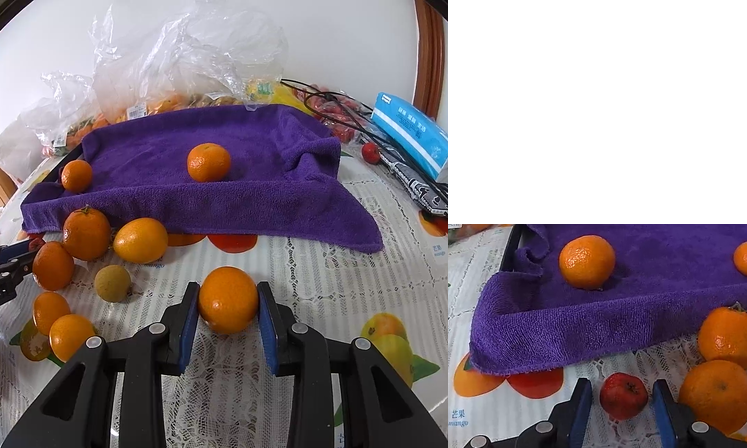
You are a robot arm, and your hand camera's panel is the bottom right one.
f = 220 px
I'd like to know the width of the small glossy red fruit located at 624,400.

The small glossy red fruit located at 624,400 measures 2.5 centimeters across.

